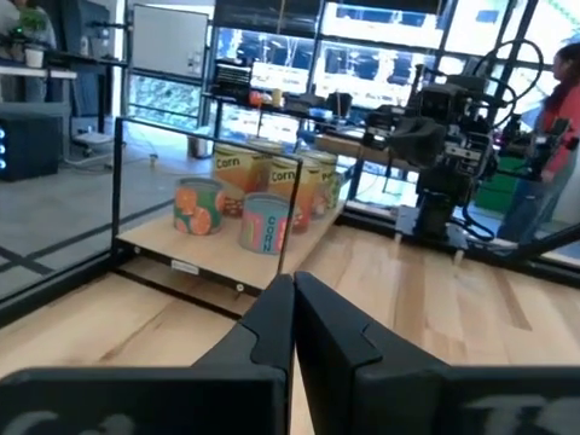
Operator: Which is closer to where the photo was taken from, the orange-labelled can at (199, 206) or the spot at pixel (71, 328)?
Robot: The spot at pixel (71, 328), it seems.
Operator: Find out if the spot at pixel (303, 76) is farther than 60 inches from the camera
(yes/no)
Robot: yes
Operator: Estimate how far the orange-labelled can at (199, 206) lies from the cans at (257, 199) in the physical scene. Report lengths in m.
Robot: That's roughly 0.072 meters.
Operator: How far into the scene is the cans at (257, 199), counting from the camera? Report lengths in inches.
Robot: Approximately 19.1 inches.
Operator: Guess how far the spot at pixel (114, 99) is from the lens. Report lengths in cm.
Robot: Close to 389.7 centimeters.
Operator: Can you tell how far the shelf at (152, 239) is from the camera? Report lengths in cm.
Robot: Looks like 44.2 centimeters.
